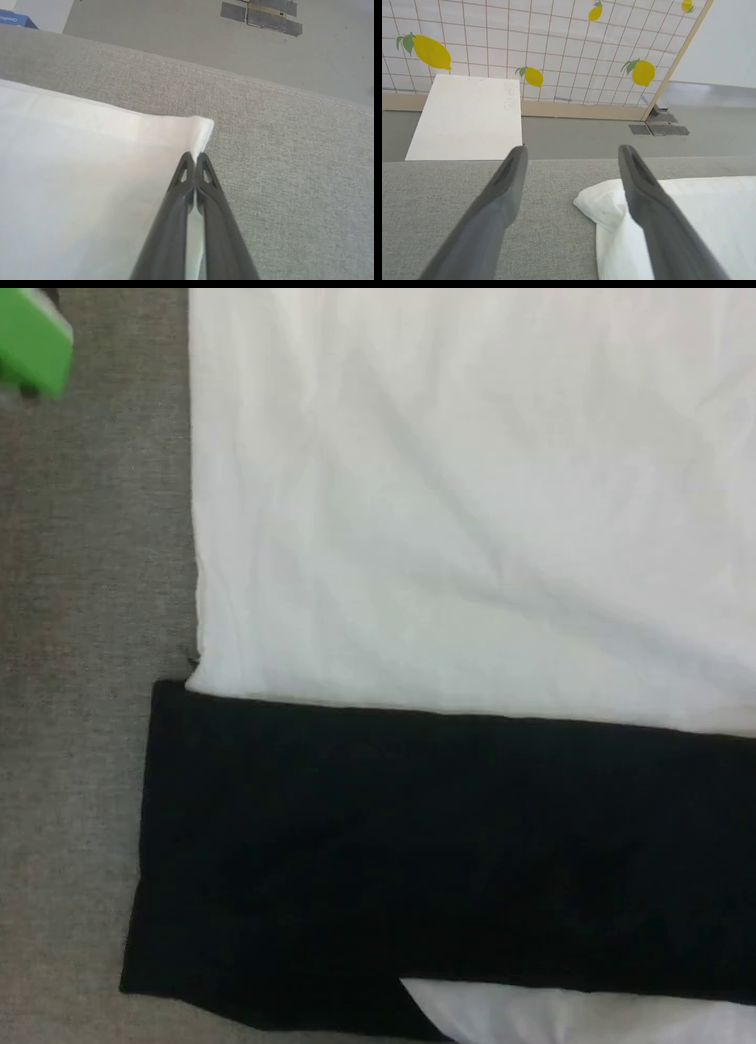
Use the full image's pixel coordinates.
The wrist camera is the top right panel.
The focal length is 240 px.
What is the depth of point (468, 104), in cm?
58.1
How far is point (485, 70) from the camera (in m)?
0.65
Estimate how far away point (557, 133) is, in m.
0.78
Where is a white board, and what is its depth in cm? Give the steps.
Location: (466, 118)
Opposite edges: (420, 117), (521, 117)
Size in pixels = 521 - 420 = 101 px
Physical size ≈ 22.2 cm
Depth = focal length · physical size / size in pixels = 240 · 22.2 / 101 = 52.8 cm
